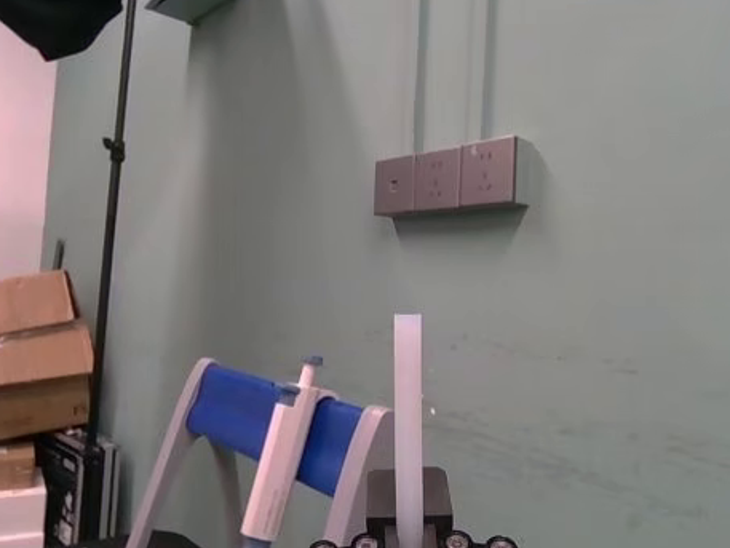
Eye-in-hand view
Q1. Who's farther from the camera here, point (572,58) or point (686,99)?
A1. Probably point (572,58).

Q2. What is the distance between point (75,363) and point (251,122), measured point to point? Measure in meters.
A2. About 0.91 meters, straight-line.

Q3. Tell me: point (75,363) or point (668,96), which is nearer the camera?
A3. Point (668,96), it seems.

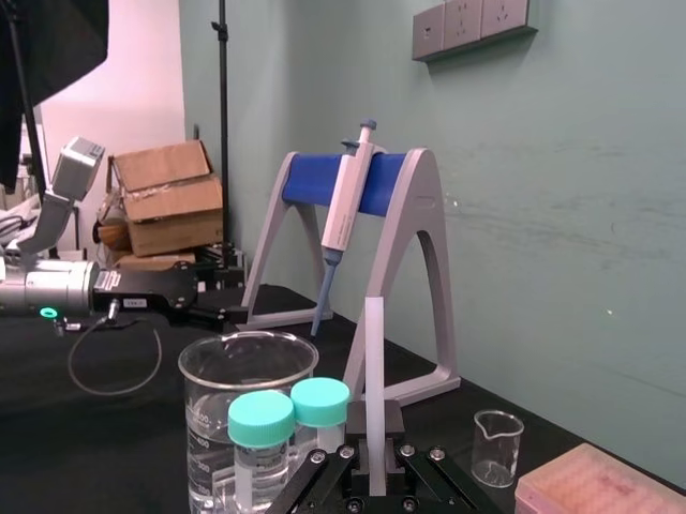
Q4. Who's farther from the camera here, point (436,245) or point (295,55)?
A4. Probably point (295,55).

Q5. What is the distance between point (191,313) and point (49,451), measured point to point? Measure in meters.
A5. About 0.16 meters, straight-line.

Q6. Tell me: point (300,326) or point (144,138), which is nearer the camera?
A6. Point (300,326), it seems.

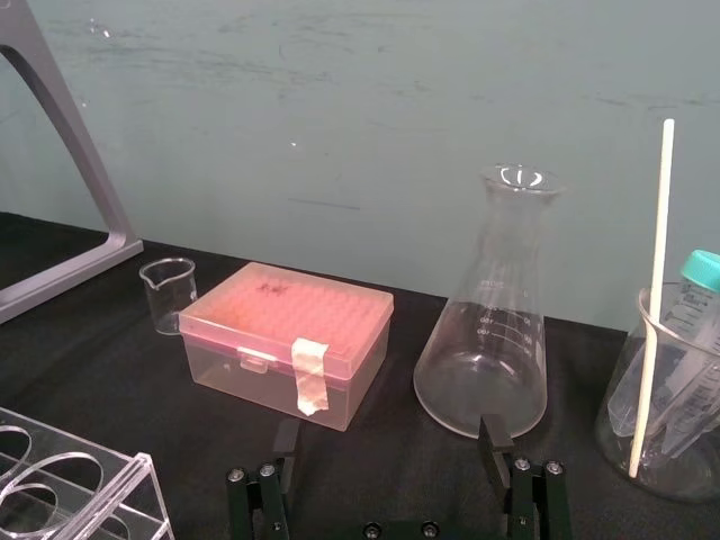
Q7. Who's farther from the camera here, point (174,116) or point (263,443)?
A7. Probably point (174,116).

Q8. What is the distance between point (631,230) and point (105,199), measured point to point? Measure in meters.
A8. About 0.61 meters, straight-line.

Q9. Tell me: point (507,386) or point (105,199), which is nearer the camera?
A9. Point (507,386), it seems.

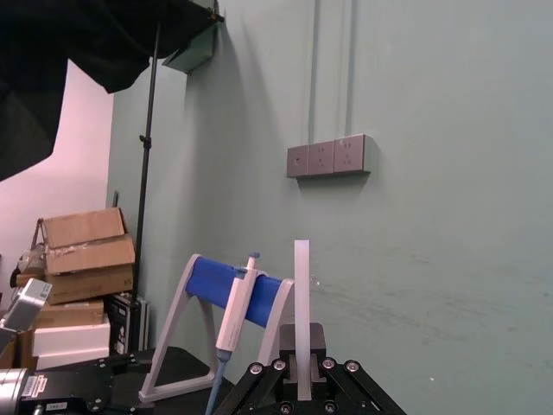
Q10. Who's farther from the camera here, point (495,282) or point (53,181)?
A10. Probably point (53,181).

Q11. What is the distance between point (140,132) and point (461,51), measured point to point? Measure in meters.
A11. About 1.80 meters, straight-line.

Q12. Tell me: point (140,132) or point (429,401), which is nearer the camera?
A12. Point (429,401), it seems.

